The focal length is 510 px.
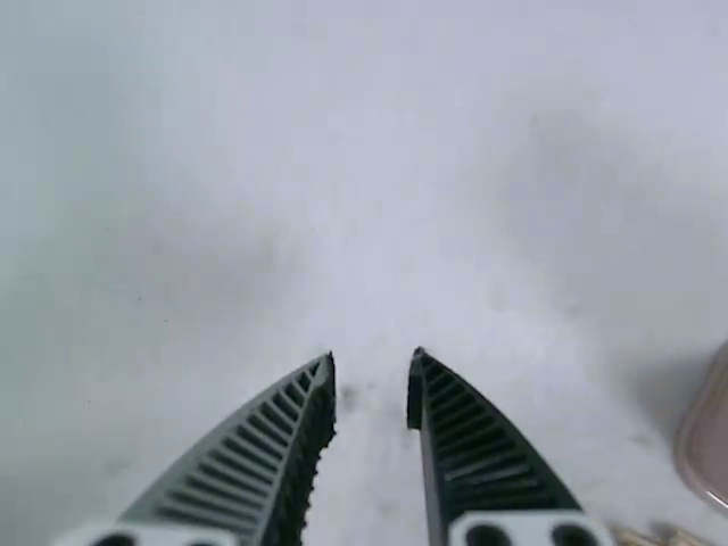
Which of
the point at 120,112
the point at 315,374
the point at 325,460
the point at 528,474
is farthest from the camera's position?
the point at 120,112

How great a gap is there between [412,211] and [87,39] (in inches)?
6.70

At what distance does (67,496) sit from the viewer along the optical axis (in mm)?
187

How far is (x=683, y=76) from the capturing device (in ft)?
0.807

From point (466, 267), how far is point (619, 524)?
11.2 cm

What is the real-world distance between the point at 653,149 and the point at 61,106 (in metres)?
0.266

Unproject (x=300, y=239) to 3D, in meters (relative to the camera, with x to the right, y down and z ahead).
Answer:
(-0.027, -0.014, 0.216)

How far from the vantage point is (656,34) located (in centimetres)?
25.2

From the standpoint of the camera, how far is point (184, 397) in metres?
0.198

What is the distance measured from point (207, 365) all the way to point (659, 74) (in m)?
0.245

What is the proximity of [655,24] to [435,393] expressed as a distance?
24.1 centimetres

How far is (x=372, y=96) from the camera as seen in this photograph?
0.236 m

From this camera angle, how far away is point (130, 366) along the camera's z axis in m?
0.200

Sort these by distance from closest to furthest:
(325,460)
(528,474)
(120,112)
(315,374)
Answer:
(528,474) → (315,374) → (325,460) → (120,112)

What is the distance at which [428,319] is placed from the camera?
21.0 centimetres

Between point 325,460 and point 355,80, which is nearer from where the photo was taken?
point 325,460

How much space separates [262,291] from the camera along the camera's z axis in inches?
8.26

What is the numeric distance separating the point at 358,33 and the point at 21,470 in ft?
0.756

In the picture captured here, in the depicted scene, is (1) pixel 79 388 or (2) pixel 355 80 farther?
(2) pixel 355 80

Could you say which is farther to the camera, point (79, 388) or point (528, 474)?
point (79, 388)

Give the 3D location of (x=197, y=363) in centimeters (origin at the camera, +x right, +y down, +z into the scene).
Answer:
(-6.5, 3.5, 20.2)

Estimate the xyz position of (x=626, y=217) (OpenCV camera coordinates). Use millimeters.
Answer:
(114, -24, 225)

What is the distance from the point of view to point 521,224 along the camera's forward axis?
0.222 meters
